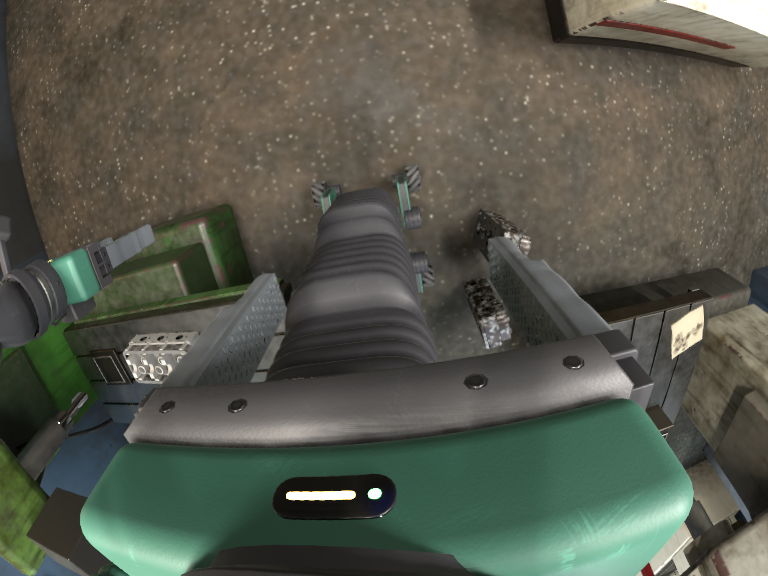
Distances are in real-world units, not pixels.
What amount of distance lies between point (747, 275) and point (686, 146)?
1256mm

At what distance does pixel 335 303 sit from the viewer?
730 mm

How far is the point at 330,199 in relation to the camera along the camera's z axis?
139.7 cm

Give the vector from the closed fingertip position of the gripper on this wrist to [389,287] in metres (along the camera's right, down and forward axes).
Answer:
(0.012, 0.005, 0.539)

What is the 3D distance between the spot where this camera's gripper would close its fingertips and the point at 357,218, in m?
0.839

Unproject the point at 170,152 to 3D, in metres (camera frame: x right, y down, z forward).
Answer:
(-1.074, -0.682, 1.517)

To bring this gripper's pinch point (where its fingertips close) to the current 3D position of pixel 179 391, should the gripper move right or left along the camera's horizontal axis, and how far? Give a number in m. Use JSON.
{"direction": "left", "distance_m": 0.051}

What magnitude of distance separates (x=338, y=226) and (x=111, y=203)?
158.3 centimetres

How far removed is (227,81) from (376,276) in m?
1.344

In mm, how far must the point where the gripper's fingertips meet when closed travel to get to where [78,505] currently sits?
1105

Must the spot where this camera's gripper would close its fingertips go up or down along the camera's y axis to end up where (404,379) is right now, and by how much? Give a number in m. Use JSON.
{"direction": "down", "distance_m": 0.025}

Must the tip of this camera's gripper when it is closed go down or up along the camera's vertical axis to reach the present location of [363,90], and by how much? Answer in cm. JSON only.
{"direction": "up", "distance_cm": 85.4}

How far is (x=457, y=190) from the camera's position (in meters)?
1.596

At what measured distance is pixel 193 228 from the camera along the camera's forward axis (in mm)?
1358

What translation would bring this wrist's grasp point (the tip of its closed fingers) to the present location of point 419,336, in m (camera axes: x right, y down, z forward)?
(0.065, 0.094, 0.465)

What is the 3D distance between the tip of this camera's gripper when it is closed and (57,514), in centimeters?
116.1

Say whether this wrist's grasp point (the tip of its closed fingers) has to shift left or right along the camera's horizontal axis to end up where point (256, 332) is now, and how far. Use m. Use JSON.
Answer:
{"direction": "left", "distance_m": 0.056}

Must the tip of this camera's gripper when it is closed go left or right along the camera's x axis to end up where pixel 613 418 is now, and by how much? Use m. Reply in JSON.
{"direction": "right", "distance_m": 0.039}

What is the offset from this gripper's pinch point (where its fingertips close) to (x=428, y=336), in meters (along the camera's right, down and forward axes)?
(0.088, 0.101, 0.517)

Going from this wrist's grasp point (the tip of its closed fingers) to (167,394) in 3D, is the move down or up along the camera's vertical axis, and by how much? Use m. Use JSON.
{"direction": "down", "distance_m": 0.033}
